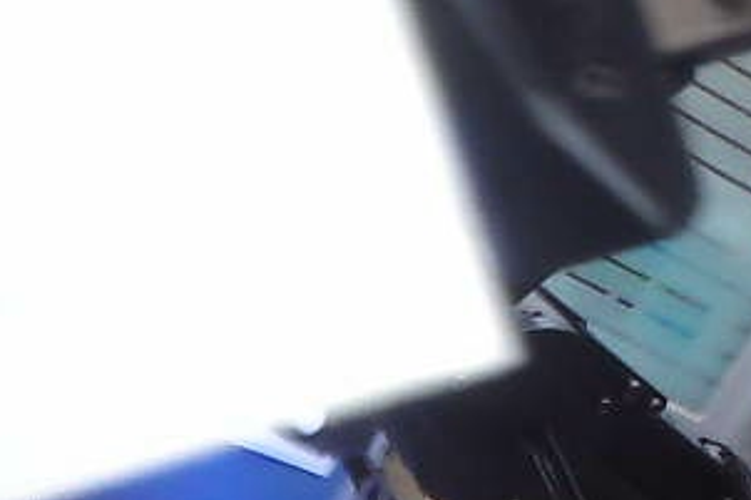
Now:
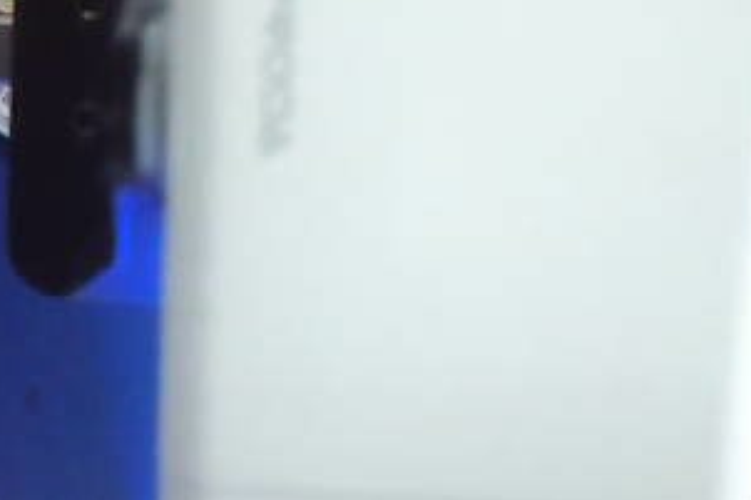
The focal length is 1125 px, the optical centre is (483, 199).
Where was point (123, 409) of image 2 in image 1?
out of view
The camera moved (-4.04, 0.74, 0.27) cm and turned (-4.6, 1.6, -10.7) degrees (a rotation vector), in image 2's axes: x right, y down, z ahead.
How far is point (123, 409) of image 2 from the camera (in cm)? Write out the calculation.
Same point in image 1: out of view, so can't triangulate
Depth: about 74.0 cm
